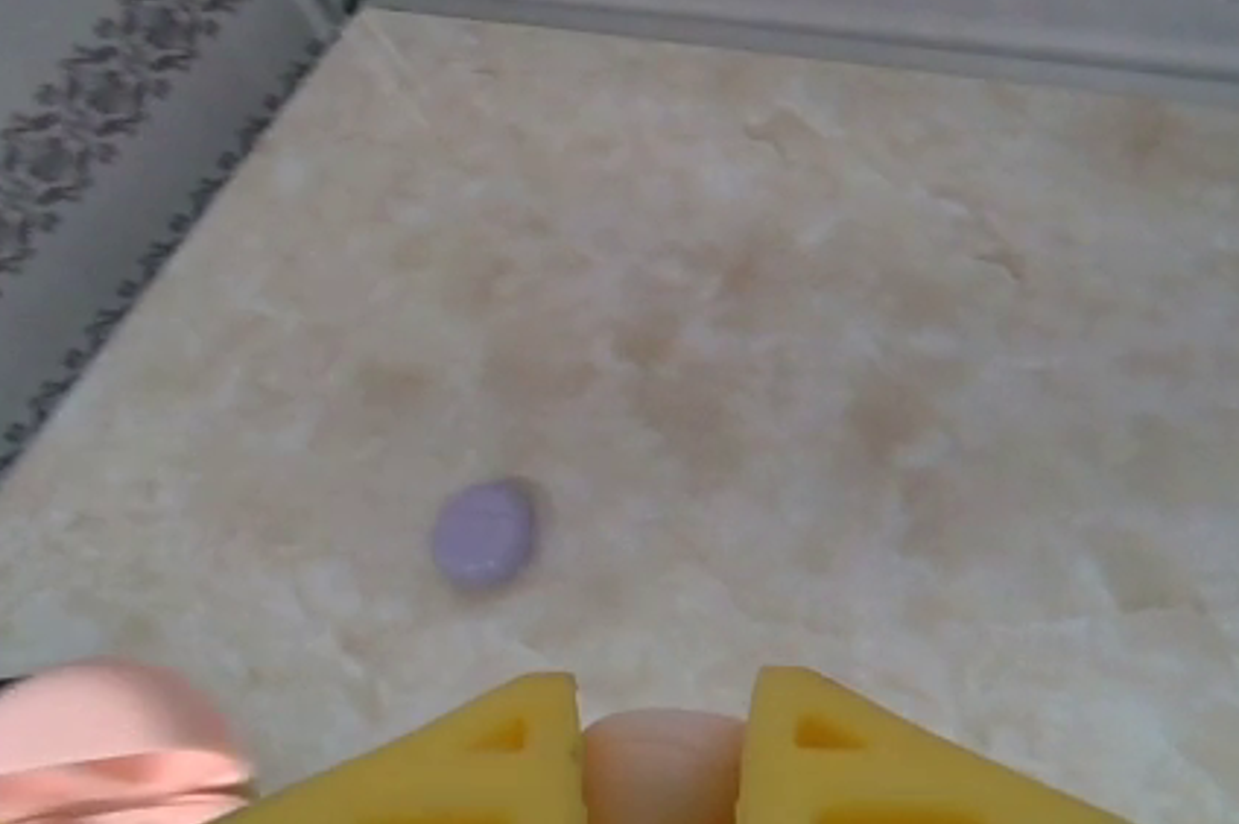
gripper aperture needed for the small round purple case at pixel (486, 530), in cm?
5.1 cm
